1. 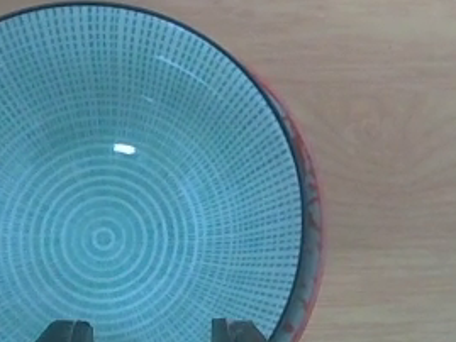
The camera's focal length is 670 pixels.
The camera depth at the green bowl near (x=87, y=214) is 20.6 cm.
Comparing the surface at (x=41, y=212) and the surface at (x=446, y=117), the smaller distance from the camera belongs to the surface at (x=41, y=212).
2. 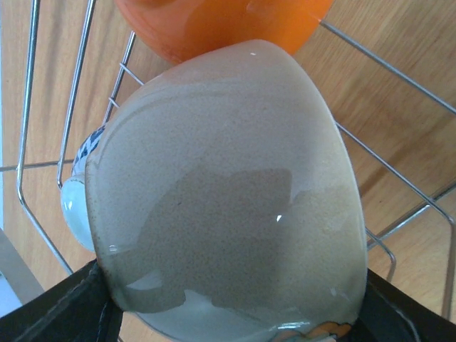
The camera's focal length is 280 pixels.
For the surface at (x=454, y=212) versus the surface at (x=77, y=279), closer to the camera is the surface at (x=77, y=279).
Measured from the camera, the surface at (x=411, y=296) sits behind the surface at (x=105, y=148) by 7.9 cm.
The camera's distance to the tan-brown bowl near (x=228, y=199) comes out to 6.6 cm.
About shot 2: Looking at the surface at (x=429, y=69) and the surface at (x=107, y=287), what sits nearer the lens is the surface at (x=107, y=287).
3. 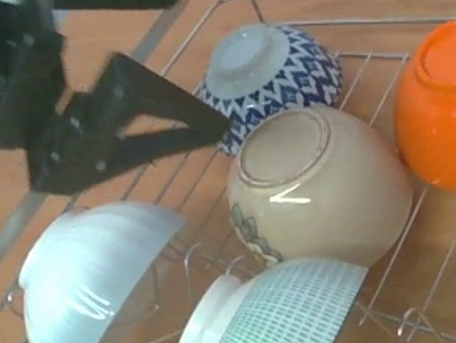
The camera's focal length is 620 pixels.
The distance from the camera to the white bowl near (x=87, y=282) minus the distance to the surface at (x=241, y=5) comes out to -29.7 cm.
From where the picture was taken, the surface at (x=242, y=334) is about 24.2 cm away.
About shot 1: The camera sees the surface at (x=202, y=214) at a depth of 19.7 cm.
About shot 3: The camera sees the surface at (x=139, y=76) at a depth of 22.9 cm.
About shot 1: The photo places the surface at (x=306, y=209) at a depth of 16.9 cm.
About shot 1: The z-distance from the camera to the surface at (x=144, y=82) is 19.0 cm.
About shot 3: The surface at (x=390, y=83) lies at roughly 45.9 cm from the camera.
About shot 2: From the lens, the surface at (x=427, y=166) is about 13.6 cm away.
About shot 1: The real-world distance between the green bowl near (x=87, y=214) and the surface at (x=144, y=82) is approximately 4.7 cm.
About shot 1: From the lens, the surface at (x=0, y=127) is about 18.8 cm away.
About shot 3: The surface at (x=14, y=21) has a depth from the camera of 23.0 cm.
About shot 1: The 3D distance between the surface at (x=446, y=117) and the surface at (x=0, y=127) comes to 20.1 cm.
